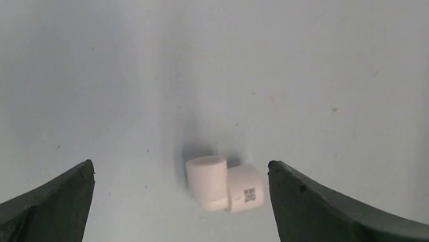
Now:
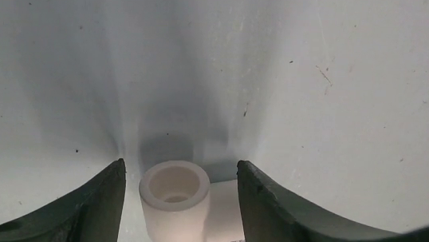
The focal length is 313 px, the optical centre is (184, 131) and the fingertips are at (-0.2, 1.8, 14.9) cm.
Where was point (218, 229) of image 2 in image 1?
[236, 182]
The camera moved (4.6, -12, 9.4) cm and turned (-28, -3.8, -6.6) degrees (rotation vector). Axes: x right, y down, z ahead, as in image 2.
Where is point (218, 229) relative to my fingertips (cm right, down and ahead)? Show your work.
Match in image 1: (236, 182)
Lens distortion: small
Without the rotation = (236, 182) rotated by (28, 3.8, 6.6) degrees = (263, 32)
Disparity in y = 32 − 229 = -197 px
Pixels from centre = 32 − 131 = -99 px
Depth = (focal length × move down − pixels from centre × move ahead) ÷ disparity = (313 × (-12) − (-99) × 9.4) ÷ (-197) = (-3756 − (-930.6)) ÷ (-197) = -2825.4 ÷ (-197) = 14.3 cm
Right of the camera = (x − centre x) × depth ÷ focal length = (218 − 184) × 14.3 ÷ 313 = 1.6 cm
Down from the camera = (y − centre y) × depth ÷ focal length = (229 − 131) × 14.3 ÷ 313 = 4.5 cm
From the fingertips = (right, down, depth) − fingertips = (1.6, 4.5, 14.3) − (-0.2, 1.8, 14.9) = (1.8, 2.7, -0.6) cm
Between the fingers? maybe
